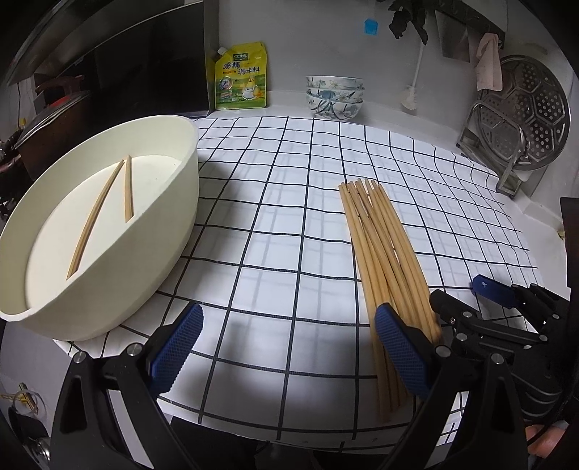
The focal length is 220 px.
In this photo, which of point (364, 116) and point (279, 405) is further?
point (364, 116)

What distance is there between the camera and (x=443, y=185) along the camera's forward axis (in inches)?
11.29

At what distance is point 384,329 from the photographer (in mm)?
99

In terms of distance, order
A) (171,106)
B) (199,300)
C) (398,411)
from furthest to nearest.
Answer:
(171,106), (199,300), (398,411)

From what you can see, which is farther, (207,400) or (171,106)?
(171,106)

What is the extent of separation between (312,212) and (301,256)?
5.7 cm

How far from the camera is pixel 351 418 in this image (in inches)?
4.03

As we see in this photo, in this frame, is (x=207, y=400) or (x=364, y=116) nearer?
(x=207, y=400)

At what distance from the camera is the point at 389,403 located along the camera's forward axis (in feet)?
0.35

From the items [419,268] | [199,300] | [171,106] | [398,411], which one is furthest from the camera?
[171,106]

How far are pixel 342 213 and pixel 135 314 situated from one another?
213 mm

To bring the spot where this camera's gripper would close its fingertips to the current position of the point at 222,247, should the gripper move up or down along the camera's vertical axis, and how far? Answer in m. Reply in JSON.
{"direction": "up", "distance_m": 0.031}

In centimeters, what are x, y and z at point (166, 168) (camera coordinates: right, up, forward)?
(-14.6, 8.8, 22.4)

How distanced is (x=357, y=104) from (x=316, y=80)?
0.09 meters

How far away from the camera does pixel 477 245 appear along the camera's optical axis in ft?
0.68

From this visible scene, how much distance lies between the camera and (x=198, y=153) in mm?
293

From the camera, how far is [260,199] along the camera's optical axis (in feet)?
0.76

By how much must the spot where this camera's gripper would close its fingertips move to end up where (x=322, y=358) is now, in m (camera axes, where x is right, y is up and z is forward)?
(0.022, -0.042, 0.000)

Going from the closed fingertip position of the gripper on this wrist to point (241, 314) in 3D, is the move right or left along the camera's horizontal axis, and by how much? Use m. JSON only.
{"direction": "left", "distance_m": 0.034}

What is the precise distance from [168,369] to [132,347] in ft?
0.06

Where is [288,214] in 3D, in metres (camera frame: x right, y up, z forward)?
(0.000, 0.028, 0.218)

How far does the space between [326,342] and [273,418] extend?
6.3cm

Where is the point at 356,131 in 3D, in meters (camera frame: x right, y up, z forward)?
(0.120, 0.196, 0.344)

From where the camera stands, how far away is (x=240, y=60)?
0.38 meters

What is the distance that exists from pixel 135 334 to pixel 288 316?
117 mm

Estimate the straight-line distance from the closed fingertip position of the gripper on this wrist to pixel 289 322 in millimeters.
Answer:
26

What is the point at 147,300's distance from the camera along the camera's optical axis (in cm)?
14.6
